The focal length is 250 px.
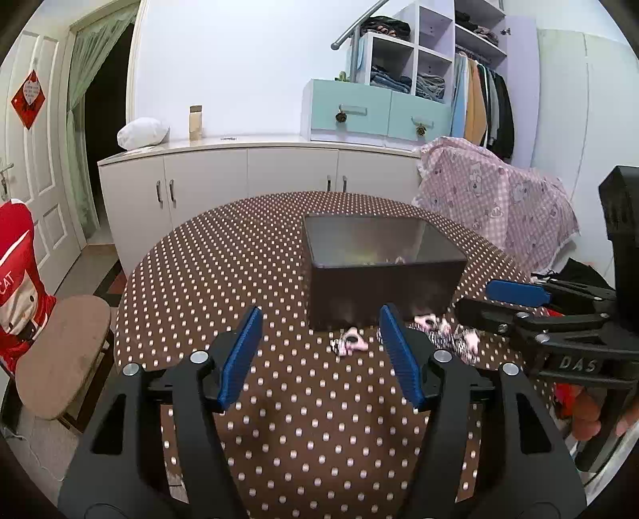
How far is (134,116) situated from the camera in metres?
1.036

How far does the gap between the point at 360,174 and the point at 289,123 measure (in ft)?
1.861

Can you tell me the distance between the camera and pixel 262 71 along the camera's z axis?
3.569 feet

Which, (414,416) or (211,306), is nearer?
(414,416)

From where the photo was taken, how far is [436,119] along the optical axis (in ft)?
3.392

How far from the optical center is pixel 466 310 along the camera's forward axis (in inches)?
5.23

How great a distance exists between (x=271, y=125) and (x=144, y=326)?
1.327 meters

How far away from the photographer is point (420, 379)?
0.221 ft

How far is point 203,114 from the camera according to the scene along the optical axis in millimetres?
1147

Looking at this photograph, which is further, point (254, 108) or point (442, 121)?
point (254, 108)

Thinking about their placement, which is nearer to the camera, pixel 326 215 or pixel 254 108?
pixel 326 215

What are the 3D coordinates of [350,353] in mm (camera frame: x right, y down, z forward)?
(23, 84, 181)

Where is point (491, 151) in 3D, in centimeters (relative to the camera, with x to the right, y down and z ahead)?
(96.8, -54.0, 107.9)

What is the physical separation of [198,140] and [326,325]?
1.286 metres

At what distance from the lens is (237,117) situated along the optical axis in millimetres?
1199

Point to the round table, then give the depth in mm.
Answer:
[224, 279], 250 mm

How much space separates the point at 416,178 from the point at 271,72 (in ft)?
3.188

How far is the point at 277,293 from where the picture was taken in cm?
24.0
